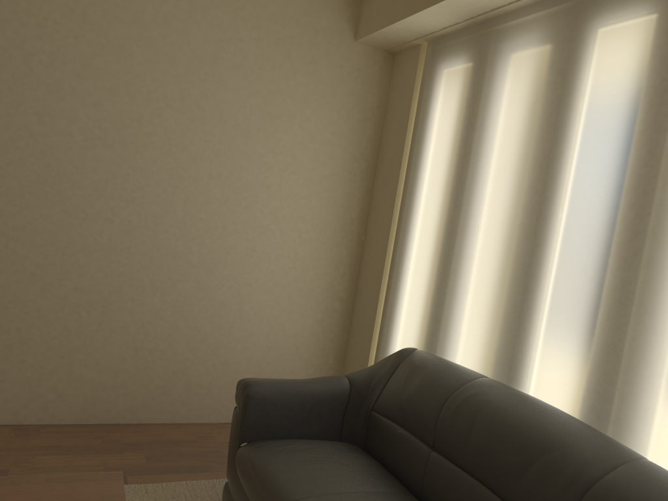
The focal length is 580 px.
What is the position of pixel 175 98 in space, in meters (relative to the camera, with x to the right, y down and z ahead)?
(-0.94, -0.89, 3.41)

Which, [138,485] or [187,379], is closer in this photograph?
[138,485]

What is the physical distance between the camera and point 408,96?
3.69 meters

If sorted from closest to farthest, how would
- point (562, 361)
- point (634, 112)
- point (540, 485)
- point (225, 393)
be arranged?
point (540, 485) → point (634, 112) → point (562, 361) → point (225, 393)

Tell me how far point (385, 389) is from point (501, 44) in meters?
1.78

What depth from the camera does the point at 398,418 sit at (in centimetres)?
254

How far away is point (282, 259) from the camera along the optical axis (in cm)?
380

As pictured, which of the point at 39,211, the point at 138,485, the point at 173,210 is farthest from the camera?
the point at 173,210

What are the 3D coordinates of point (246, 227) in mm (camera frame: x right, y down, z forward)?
(-554, -147, 3681)

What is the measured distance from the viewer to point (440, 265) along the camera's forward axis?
3124 millimetres

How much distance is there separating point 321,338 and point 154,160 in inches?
63.2

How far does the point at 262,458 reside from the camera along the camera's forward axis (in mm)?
2391

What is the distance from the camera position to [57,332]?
10.9 ft

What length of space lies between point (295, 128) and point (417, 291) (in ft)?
4.33

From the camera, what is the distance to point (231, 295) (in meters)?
3.70

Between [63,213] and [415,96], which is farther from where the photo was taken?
[415,96]

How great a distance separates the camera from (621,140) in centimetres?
216

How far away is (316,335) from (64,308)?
62.5 inches

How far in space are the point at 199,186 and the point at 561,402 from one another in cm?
234

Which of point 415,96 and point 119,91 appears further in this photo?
point 415,96

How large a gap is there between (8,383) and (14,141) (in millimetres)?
1346

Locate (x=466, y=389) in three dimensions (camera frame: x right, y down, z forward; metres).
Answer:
(0.53, 0.55, 2.31)

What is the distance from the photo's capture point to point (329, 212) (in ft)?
12.8
